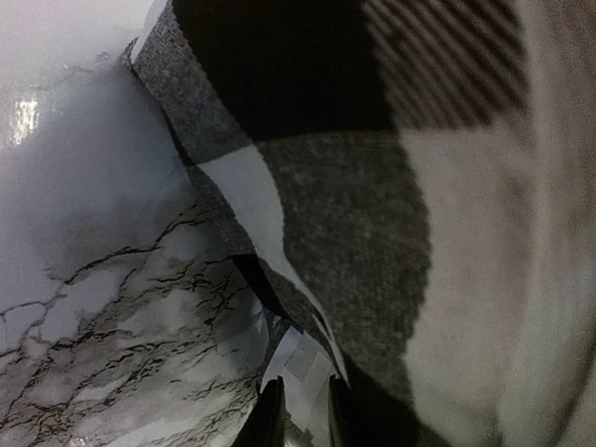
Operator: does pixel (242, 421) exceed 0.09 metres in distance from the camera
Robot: yes
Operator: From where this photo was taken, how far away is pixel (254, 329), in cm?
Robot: 14.7 centimetres
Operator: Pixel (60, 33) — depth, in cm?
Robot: 6.9 centimetres
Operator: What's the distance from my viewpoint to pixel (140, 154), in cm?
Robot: 10.0 centimetres
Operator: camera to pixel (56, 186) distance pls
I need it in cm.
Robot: 7.6 centimetres
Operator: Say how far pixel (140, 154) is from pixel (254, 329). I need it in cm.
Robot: 9.6 centimetres
